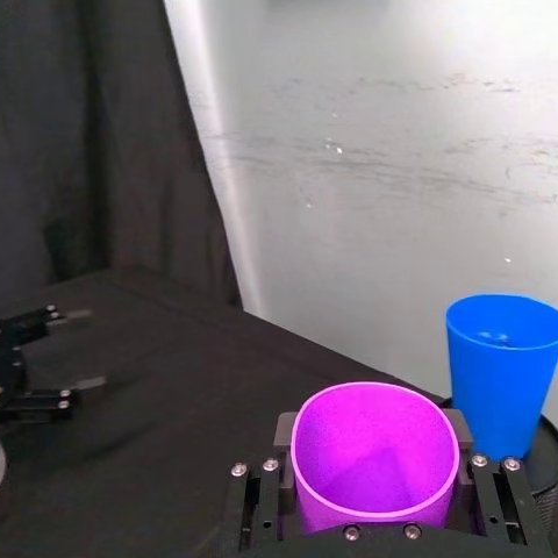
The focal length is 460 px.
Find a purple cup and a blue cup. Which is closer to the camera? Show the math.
Purple cup: at (374, 448), depth ≈ 16.7 cm
Blue cup: at (491, 355), depth ≈ 22.3 cm
Compare the depths: 16.7 < 22.3
Closer to the camera: purple cup
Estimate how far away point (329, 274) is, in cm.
94.4
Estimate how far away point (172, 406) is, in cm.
46.4
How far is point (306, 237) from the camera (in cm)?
95.2
